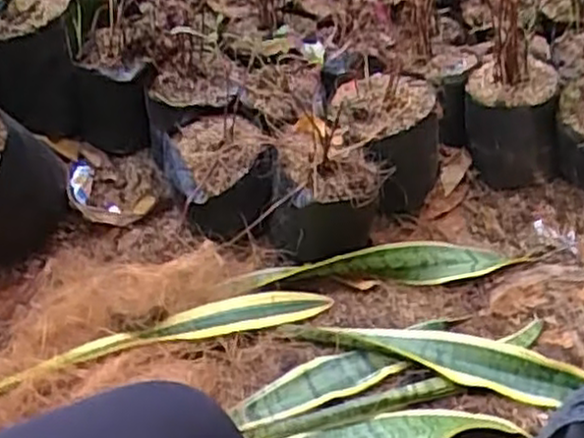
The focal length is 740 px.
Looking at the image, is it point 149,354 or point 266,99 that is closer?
point 149,354

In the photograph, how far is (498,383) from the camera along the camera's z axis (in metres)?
0.677

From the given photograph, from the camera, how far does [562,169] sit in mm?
797

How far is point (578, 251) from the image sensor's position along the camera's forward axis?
2.563 ft

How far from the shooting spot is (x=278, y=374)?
0.702 meters

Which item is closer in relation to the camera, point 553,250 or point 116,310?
point 116,310

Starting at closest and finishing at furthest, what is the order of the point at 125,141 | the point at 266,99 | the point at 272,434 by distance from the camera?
the point at 272,434 < the point at 266,99 < the point at 125,141

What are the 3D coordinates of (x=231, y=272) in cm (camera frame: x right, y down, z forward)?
(-6.0, 5.4, 74.9)

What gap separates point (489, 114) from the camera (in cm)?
76.5

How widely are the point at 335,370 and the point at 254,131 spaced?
0.851 feet

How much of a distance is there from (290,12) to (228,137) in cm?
22.3

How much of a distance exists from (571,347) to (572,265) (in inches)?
3.70

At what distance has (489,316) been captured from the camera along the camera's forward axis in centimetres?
75.0

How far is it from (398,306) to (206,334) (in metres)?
0.197

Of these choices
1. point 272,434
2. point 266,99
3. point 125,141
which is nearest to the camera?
point 272,434

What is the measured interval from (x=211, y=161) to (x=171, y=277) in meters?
0.130

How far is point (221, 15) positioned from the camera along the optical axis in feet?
3.090

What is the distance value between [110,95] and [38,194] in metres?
0.159

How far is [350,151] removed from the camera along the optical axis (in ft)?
2.443

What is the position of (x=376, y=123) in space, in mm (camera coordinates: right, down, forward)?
(88, -100, 764)

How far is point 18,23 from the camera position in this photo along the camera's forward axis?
837 mm

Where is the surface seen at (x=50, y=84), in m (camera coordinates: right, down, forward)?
(-0.285, -0.160, 0.891)

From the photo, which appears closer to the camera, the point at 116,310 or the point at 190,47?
the point at 116,310
